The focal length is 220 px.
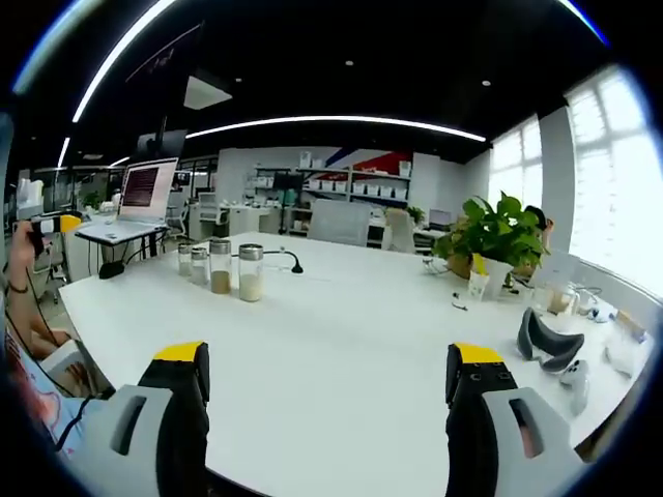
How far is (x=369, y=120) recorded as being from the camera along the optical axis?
324.6 centimetres

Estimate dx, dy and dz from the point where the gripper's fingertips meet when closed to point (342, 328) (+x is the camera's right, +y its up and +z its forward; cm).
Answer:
(1.4, -10.3, 27.8)

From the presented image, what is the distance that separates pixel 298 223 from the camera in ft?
17.884

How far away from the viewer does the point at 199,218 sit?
11.741ft

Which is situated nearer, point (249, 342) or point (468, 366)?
point (468, 366)

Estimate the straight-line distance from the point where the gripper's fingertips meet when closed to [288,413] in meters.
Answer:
0.167

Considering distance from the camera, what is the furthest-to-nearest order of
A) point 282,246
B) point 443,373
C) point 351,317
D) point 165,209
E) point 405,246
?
1. point 405,246
2. point 282,246
3. point 165,209
4. point 351,317
5. point 443,373

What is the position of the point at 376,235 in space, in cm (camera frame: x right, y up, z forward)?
(80.0, 20.6, 365.1)

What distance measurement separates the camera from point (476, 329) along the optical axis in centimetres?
40.3

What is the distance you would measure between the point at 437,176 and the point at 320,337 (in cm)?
519.0

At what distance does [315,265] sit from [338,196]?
4.613 metres

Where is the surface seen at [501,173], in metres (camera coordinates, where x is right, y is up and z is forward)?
(2.913, 1.255, 2.682)

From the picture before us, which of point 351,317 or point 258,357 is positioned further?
point 351,317

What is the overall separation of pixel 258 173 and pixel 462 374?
228.67 inches

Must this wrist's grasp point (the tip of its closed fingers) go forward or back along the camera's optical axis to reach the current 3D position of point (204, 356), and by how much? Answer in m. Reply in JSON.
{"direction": "back", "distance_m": 0.037}

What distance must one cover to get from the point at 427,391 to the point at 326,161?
5.573 meters

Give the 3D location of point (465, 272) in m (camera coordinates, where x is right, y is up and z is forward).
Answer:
(0.566, -0.105, 0.780)

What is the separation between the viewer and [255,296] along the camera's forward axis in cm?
46.7

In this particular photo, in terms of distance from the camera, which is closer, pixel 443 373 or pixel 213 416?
pixel 213 416

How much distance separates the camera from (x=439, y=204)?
4534mm

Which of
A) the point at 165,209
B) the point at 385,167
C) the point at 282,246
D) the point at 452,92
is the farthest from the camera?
the point at 385,167

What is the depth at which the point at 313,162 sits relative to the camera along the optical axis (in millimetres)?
5265

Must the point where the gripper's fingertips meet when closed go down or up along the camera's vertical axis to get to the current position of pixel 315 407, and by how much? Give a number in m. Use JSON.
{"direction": "down", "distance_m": 0.139}

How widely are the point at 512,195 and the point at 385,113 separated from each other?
8.960 feet

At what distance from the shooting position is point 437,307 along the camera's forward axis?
0.529 meters

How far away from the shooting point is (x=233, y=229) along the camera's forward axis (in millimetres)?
3531

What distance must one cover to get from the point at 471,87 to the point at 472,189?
2.447 metres
